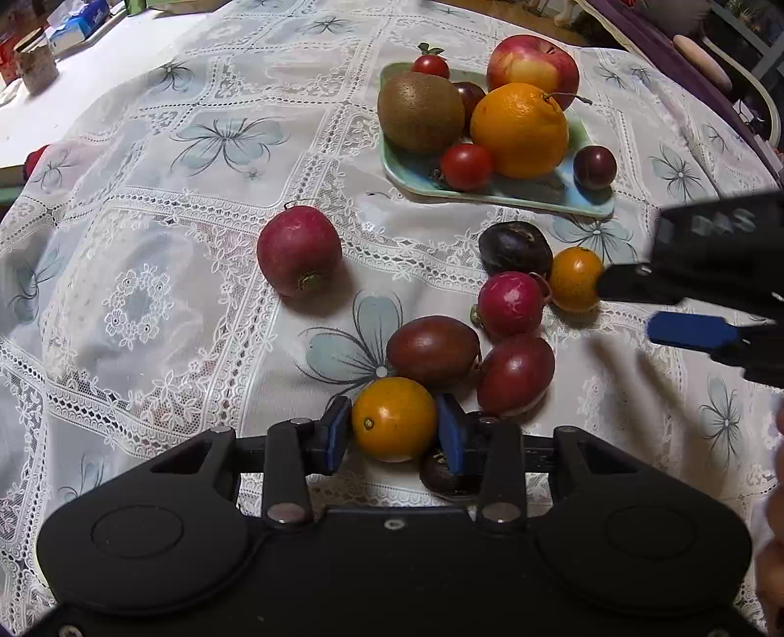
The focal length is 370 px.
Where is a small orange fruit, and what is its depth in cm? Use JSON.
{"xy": [392, 424], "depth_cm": 13.1}
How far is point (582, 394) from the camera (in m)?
0.183
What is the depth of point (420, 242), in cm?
20.7
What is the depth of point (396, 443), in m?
0.131
